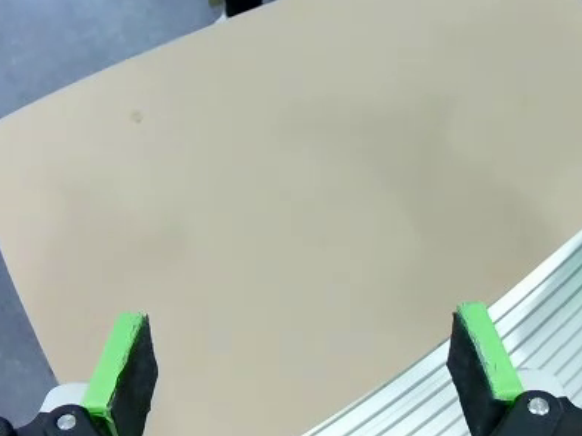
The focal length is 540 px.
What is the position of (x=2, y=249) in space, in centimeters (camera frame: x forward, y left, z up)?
(66.8, 39.8, -4.9)

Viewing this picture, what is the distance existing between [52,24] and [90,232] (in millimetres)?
1494

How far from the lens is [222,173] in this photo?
74.6 cm

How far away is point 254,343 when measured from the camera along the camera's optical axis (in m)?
0.68

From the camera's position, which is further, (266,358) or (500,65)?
(500,65)

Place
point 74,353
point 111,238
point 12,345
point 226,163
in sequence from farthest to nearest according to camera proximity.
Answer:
point 12,345, point 226,163, point 111,238, point 74,353

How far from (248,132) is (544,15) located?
2.171ft

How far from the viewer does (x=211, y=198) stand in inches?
28.81

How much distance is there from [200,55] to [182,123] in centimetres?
12.5

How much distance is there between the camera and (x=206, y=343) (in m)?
0.67

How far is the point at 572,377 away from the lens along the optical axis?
0.85 m

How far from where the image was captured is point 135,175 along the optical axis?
72.8 cm

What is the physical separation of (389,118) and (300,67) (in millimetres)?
161

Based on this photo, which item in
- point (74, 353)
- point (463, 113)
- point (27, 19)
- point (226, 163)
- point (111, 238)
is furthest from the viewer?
point (27, 19)

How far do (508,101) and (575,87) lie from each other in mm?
170

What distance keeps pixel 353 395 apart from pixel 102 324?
1.099ft

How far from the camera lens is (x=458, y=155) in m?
0.81

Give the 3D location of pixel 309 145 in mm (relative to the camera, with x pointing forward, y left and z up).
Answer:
(777, -27, 105)

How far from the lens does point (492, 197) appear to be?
0.79m

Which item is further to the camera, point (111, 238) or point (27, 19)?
point (27, 19)

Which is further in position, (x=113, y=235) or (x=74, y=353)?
(x=113, y=235)

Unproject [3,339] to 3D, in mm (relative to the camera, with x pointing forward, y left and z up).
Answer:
(1443, 868, -380)

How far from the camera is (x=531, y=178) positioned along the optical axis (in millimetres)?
810
